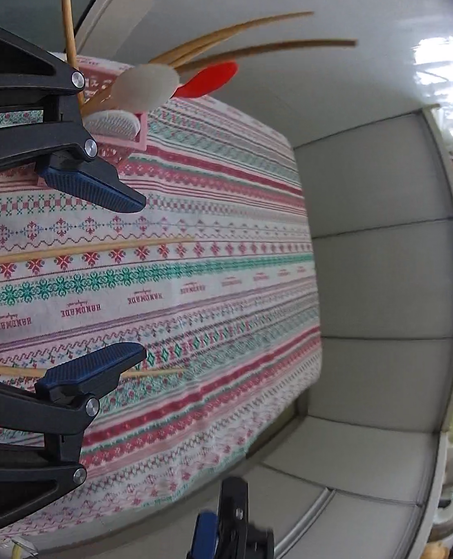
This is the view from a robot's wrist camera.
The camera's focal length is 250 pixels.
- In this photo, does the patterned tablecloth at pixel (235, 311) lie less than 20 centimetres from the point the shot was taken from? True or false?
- false
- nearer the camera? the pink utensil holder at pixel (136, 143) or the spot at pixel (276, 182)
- the pink utensil holder at pixel (136, 143)
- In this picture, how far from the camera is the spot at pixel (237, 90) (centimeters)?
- around 57.1 centimetres
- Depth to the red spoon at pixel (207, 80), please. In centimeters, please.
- around 13.3 centimetres
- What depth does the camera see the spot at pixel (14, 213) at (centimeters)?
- around 16.3 centimetres
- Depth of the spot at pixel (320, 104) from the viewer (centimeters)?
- around 63.3 centimetres
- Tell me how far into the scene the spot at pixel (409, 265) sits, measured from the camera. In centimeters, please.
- around 71.1 centimetres
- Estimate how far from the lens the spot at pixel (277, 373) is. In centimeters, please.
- around 43.3 centimetres
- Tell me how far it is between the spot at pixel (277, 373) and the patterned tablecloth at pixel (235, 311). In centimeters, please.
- around 16.3 centimetres
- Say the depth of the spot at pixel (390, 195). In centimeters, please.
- around 72.7 centimetres
